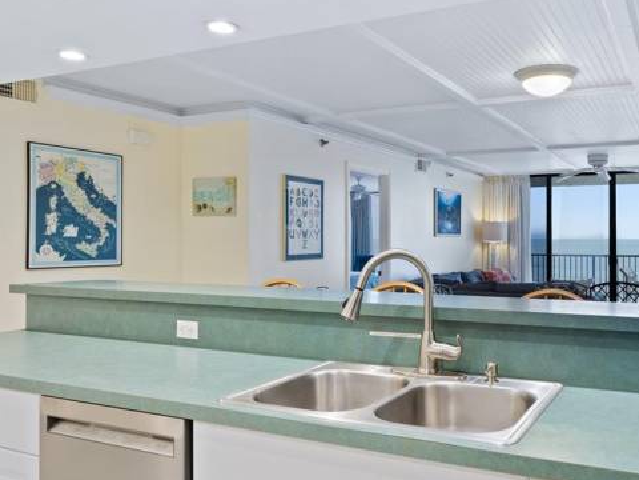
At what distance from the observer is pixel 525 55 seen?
3.24 meters

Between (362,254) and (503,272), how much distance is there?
3.29m

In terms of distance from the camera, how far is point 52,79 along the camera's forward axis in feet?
14.1

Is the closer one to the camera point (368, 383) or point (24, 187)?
point (368, 383)

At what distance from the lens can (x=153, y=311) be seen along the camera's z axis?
2594 millimetres

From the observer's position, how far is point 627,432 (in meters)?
1.23

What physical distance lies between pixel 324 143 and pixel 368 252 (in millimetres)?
1832

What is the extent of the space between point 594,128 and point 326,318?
14.1 feet

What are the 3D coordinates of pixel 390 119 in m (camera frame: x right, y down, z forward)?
(0.65, -1.07, 5.20)

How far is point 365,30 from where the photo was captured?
299 centimetres

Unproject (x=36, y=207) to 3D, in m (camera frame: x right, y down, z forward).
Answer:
(-1.78, -0.21, 4.31)

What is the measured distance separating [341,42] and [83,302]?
1805 mm

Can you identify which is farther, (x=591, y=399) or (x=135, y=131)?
(x=135, y=131)

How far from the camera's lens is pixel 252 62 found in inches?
148

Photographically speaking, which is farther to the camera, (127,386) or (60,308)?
(60,308)

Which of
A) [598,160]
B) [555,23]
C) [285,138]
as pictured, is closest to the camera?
[555,23]

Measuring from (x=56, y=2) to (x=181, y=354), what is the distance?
52.6 inches

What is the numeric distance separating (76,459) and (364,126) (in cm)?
421

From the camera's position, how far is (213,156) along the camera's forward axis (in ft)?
16.9

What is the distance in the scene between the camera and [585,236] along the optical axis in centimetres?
930

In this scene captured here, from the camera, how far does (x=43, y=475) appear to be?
1976 millimetres

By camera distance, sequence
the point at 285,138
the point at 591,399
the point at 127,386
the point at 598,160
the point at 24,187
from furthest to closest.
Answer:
the point at 598,160, the point at 285,138, the point at 24,187, the point at 127,386, the point at 591,399

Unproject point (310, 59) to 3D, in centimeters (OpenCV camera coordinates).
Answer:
(-3, -108, 361)
